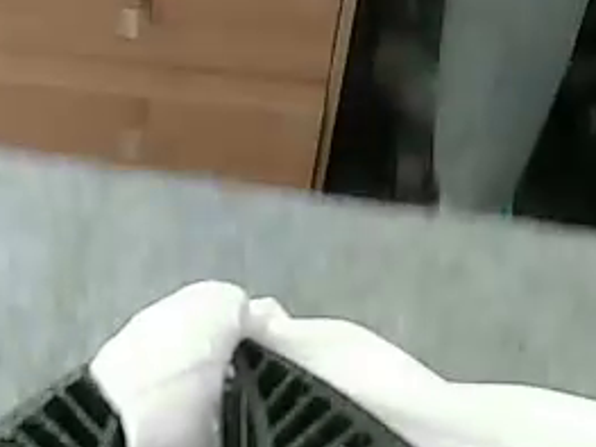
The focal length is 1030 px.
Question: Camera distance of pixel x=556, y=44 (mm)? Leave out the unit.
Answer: 1248

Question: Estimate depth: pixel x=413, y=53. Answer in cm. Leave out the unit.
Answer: 169.4

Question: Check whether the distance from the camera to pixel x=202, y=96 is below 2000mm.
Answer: Yes.

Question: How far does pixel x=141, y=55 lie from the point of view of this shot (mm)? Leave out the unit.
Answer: 1310

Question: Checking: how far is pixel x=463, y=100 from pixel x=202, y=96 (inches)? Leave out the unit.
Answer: 13.4

